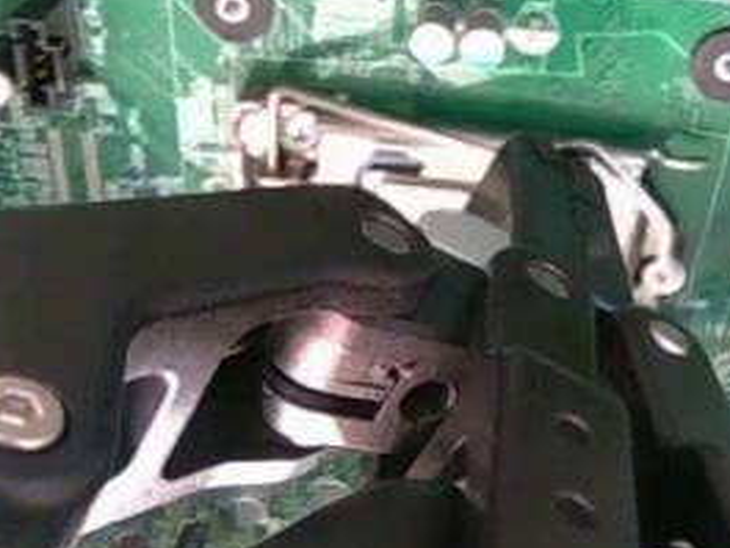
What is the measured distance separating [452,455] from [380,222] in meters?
0.028

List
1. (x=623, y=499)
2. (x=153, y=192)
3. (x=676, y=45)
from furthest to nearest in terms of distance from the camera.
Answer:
1. (x=153, y=192)
2. (x=676, y=45)
3. (x=623, y=499)

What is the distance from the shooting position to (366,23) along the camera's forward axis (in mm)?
167

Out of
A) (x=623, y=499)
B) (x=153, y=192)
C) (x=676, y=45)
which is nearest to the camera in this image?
(x=623, y=499)

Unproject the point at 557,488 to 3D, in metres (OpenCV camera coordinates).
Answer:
(0.015, 0.016, 0.083)

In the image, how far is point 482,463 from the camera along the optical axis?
3.39 inches

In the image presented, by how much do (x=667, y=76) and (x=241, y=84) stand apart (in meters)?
0.067

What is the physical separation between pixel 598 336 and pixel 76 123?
0.104 metres

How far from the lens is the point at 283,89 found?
174 millimetres

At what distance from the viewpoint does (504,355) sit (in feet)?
0.322

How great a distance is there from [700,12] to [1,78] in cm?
10.5

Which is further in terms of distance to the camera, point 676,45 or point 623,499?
point 676,45

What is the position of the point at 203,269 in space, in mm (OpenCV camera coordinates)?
(-14, 0, 95)

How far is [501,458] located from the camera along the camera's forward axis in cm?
8.4

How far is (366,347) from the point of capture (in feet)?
0.361

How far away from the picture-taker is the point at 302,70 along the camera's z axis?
0.174 meters

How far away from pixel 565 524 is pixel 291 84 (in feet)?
0.364

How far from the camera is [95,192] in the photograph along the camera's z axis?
0.196 m

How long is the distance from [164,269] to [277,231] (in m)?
0.015

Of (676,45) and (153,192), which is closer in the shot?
(676,45)

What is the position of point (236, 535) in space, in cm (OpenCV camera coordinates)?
(-2.8, 5.9, 24.9)

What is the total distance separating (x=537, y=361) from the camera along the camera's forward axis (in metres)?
0.098
